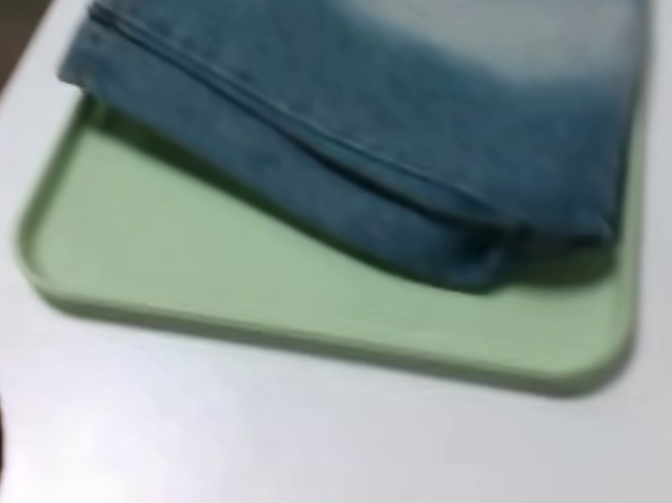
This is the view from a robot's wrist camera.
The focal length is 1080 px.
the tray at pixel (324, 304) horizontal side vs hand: left
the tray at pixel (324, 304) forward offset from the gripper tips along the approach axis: 10.3 in
